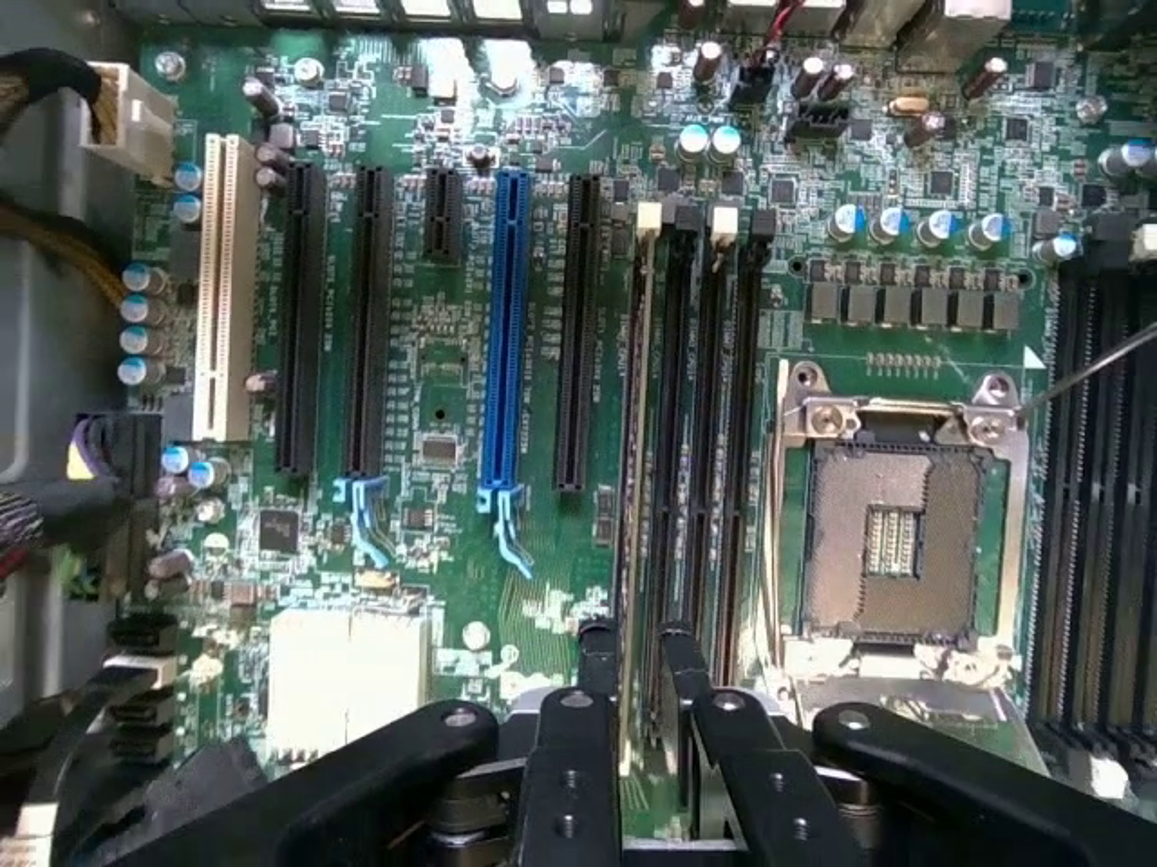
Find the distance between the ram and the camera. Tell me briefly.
From the lens, the ram is about 20.7 centimetres away.

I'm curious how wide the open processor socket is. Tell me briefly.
The open processor socket measures 7.4 centimetres across.

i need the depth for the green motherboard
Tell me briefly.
The green motherboard appears at a camera distance of 21.1 centimetres.

